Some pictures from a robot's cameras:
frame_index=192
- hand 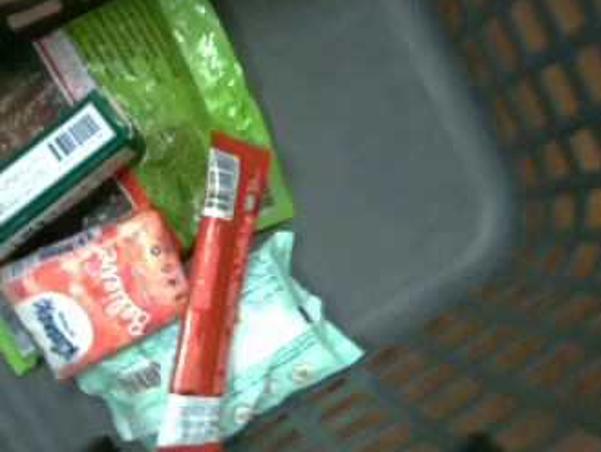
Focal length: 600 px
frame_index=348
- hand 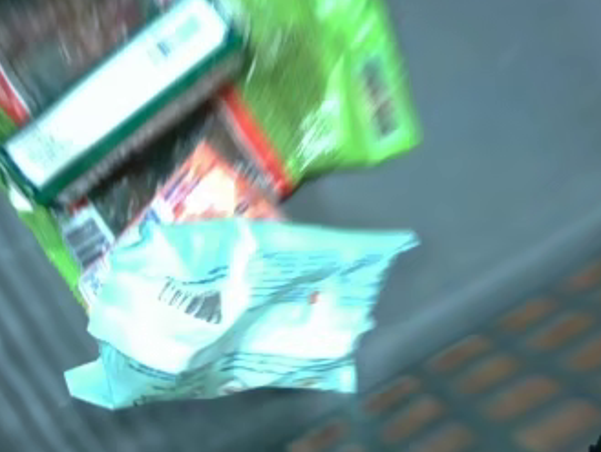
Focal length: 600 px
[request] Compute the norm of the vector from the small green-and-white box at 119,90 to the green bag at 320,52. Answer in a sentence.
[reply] It comes to 8.6 centimetres.
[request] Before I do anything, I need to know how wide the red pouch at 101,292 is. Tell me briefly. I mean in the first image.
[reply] Best guess: 7.2 centimetres.
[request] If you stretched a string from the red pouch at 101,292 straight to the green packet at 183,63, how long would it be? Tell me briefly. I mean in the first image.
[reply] About 12.1 centimetres.
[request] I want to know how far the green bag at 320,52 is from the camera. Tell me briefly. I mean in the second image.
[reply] 24.3 centimetres from the camera.
